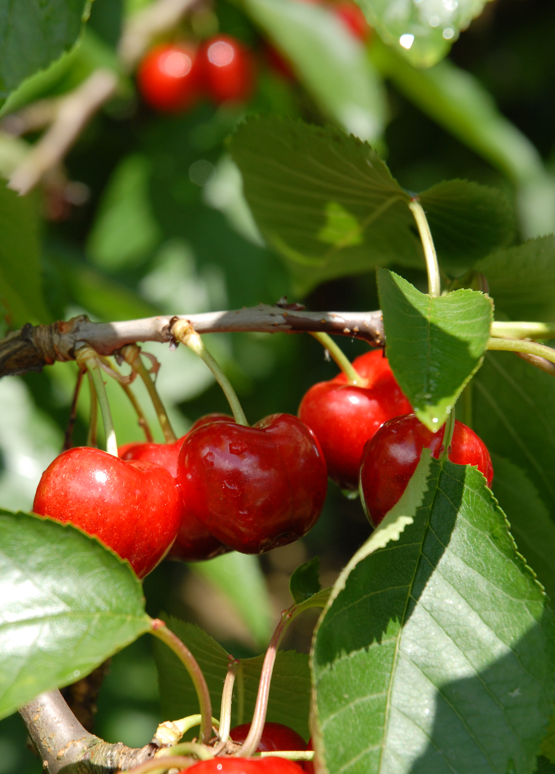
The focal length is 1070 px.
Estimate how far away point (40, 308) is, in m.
0.240
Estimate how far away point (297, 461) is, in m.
0.171
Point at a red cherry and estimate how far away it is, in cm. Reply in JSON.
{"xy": [253, 481], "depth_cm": 16.7}
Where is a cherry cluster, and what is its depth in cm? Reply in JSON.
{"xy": [250, 474], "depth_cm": 16.7}
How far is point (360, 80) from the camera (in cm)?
35.9
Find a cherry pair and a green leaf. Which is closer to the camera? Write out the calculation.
Cherry pair: pixel (196, 73), depth ≈ 39.6 cm
Green leaf: pixel (324, 199), depth ≈ 21.7 cm
Compare the depths: 21.7 < 39.6
Answer: green leaf
